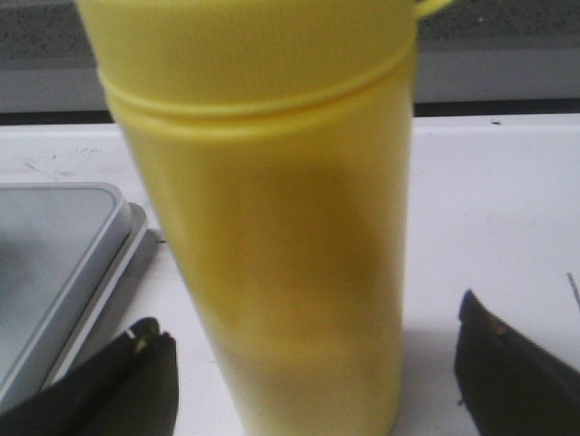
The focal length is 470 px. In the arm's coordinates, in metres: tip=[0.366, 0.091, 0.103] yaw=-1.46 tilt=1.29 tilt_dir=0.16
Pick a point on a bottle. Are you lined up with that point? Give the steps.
Bottle: at (288, 240)
Going straight down, the gripper lands at: (312, 347)
Error right in the image ≈ 0.002 m
Error up in the image ≈ 0.000 m
Image right, in the arm's axes = (cos(yaw), sin(yaw)) = (cos(-1.46), sin(-1.46)) = (0.111, -0.994)
Image up, in the arm's axes = (-sin(yaw), cos(yaw)) = (0.994, 0.111)
Move = error right × image right + error up × image up = 0.002 × (0.111, -0.994) + 0.000 × (0.994, 0.111) = (0.000, -0.002) m
New position = tip + move = (0.366, 0.091) + (0.000, -0.002) = (0.366, 0.089) m
Distance to move = √(0.000² + (-0.002)²) = 0.002 m
Lined up (within 0.02 m)? 0.002 < 0.02, so yes
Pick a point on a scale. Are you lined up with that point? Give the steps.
Scale: at (57, 260)
Going straight down, the gripper lands at: (312, 347)
Error right in the image ≈ -0.118 m
Error up in the image ≈ 0.086 m
Image right, in the arm's axes = (cos(yaw), sin(yaw)) = (cos(-1.46), sin(-1.46)) = (0.111, -0.994)
Image up, in the arm's axes = (-sin(yaw), cos(yaw)) = (0.994, 0.111)
Move = error right × image right + error up × image up = -0.118 × (0.111, -0.994) + 0.086 × (0.994, 0.111) = (0.072, 0.127) m
New position = tip + move = (0.366, 0.091) + (0.072, 0.127) = (0.438, 0.218) m
Distance to move = √(0.072² + 0.127²) = 0.146 m
Lined up (within 0.02 m)? 0.146 ≥ 0.02, so no
